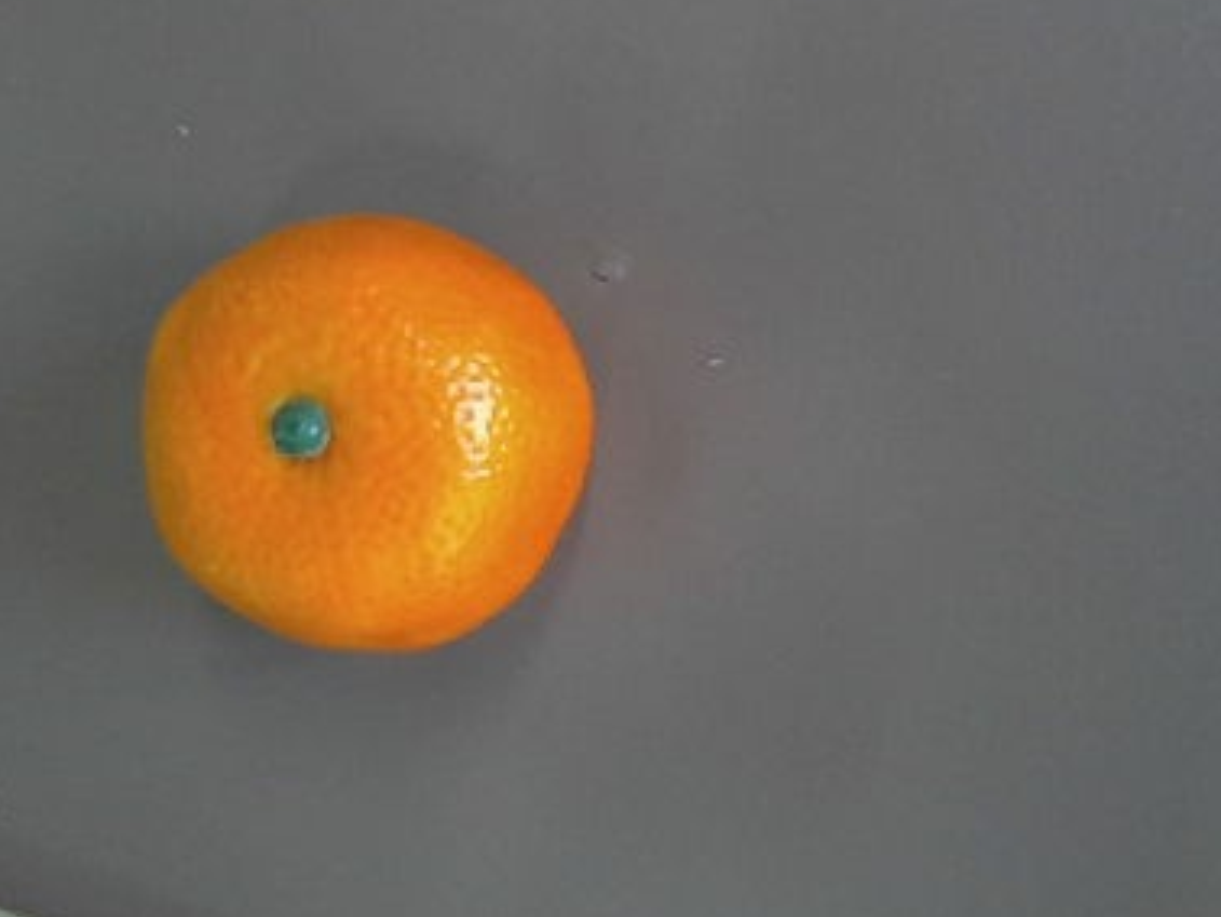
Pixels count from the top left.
Prompt: Looking at the picture, what's the actual width of the orange @ x=367, y=409 in cm? Tell me briefly.
Response: Looks like 7.0 centimetres.

